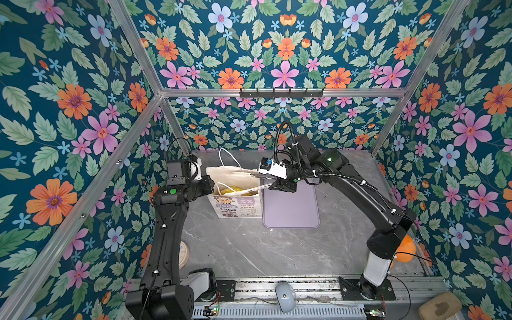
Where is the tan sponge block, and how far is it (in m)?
(443, 306), 0.694 m
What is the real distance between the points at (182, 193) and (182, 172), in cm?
8.7
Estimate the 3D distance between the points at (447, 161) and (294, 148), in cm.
65.2
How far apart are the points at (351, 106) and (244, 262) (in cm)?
92.5
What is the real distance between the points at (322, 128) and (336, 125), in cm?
7.7
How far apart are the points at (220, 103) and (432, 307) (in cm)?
122.1
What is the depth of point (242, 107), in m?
1.03
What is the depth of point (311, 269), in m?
0.81
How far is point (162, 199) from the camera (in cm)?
49.4
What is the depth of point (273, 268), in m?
0.82
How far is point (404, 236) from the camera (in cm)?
43.3
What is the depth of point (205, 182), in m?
0.67
